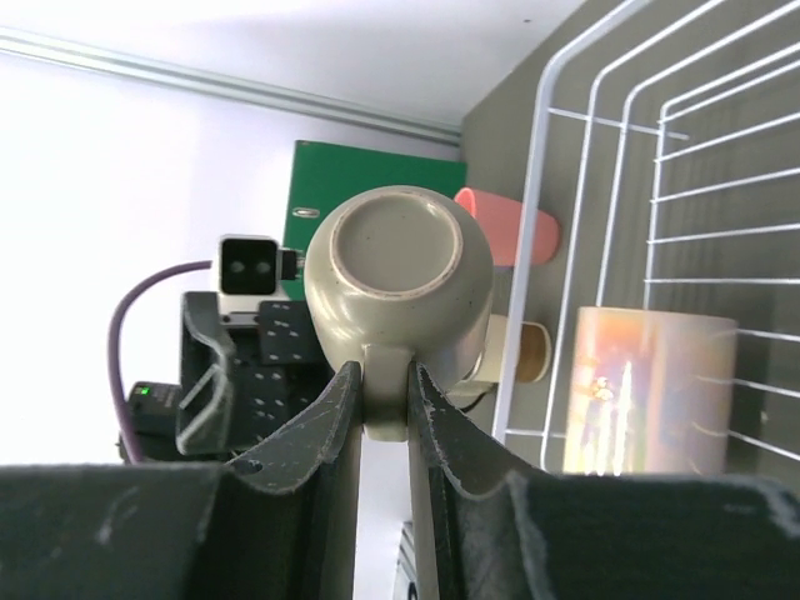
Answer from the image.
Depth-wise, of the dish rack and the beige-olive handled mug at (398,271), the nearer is the beige-olive handled mug.
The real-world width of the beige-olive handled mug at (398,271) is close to 5.9 cm.
